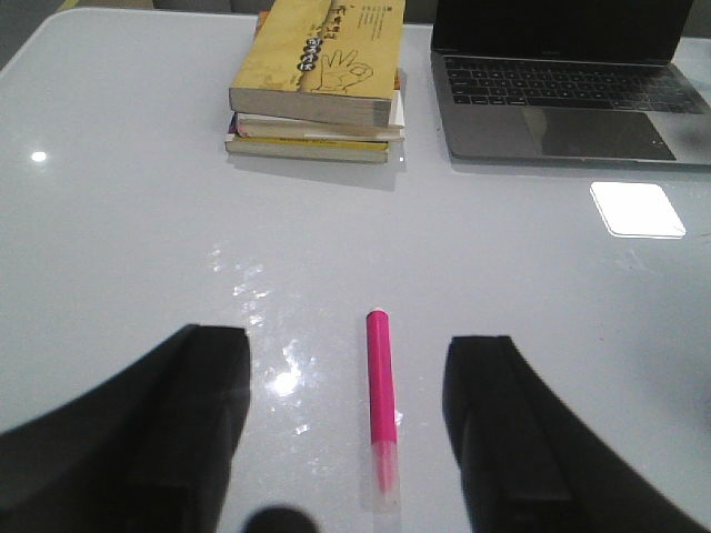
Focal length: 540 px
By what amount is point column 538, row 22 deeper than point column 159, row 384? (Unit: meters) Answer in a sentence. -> It's 0.563 m farther away.
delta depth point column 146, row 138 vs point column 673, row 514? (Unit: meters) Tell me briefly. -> Estimated 0.462 m.
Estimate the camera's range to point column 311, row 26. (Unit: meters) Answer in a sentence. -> Its depth is about 0.572 m.
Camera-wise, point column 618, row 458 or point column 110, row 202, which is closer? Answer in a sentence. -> Point column 618, row 458 is nearer the lens.
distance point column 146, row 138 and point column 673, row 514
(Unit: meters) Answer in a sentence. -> The distance is about 0.538 m.
